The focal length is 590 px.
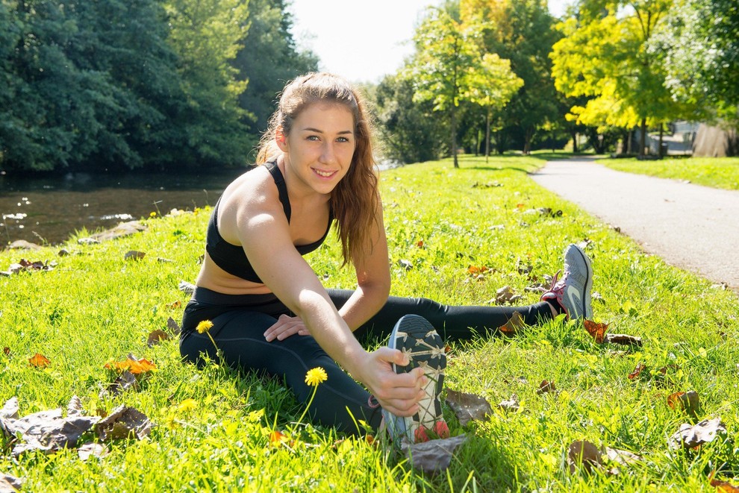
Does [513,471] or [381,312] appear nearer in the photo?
[513,471]

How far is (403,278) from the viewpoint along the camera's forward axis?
4441 mm

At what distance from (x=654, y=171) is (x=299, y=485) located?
57.0ft

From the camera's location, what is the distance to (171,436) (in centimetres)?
206

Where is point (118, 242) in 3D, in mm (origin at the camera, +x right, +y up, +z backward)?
(-2937, 52, -6895)

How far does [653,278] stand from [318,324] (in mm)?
3033

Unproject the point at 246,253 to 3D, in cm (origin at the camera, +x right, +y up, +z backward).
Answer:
(-48, -3, -231)

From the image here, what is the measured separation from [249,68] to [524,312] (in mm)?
38789

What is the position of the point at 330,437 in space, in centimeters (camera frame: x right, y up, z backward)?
(-13, -65, -202)

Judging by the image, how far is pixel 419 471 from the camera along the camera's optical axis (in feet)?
6.16

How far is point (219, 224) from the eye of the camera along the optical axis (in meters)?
2.67

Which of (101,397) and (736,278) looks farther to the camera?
(736,278)

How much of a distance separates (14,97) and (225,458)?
23.2 m

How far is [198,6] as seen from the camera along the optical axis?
100 ft

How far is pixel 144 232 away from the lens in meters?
7.70

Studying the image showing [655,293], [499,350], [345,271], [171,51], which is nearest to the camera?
[499,350]

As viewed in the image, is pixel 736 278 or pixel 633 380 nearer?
pixel 633 380

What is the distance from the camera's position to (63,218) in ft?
37.3

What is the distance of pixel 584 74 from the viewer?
94.3 feet

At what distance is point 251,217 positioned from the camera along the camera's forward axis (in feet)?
7.68

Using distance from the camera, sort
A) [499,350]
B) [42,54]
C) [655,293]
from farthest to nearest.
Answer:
[42,54]
[655,293]
[499,350]

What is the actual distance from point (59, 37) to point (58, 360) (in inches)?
936

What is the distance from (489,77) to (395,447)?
22.6 m
